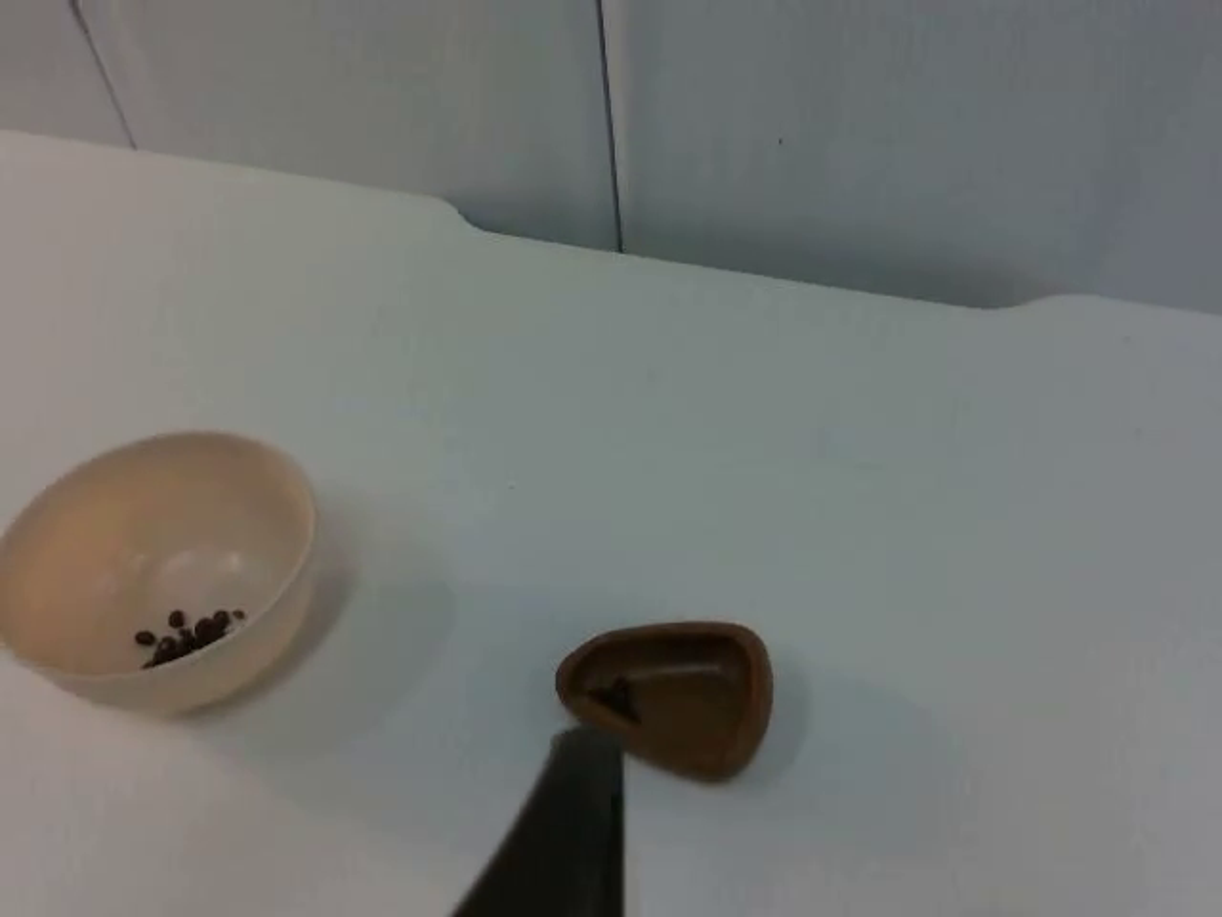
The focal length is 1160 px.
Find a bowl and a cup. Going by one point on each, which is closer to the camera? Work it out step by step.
Bowl: at (115, 518), depth ≈ 57.4 cm
Cup: at (673, 694), depth ≈ 52.1 cm
Comparison: 52.1 < 57.4
Closer to the camera: cup
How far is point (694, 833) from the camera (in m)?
0.48
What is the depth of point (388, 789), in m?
0.51
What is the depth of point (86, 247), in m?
0.82
